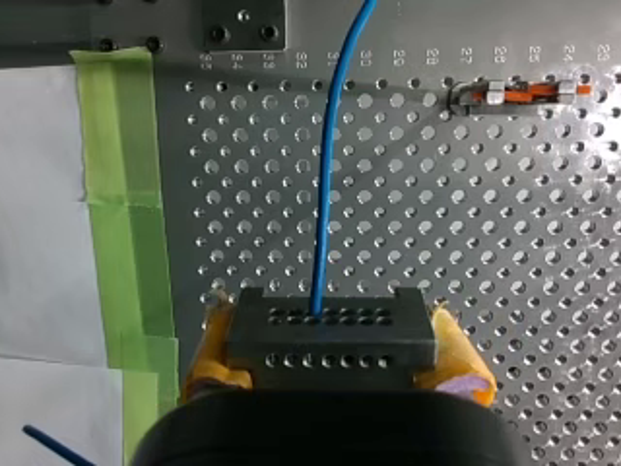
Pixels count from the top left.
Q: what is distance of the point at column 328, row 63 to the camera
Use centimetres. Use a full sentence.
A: Seen from the camera, the point at column 328, row 63 lies at a depth of 36.3 cm.
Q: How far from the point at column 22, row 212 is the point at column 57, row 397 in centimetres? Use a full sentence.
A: Taking depth into account, the point at column 57, row 397 and the point at column 22, row 212 are 13.8 cm apart.
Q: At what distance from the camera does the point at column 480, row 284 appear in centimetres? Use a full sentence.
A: Measured from the camera, the point at column 480, row 284 is 38.2 cm away.
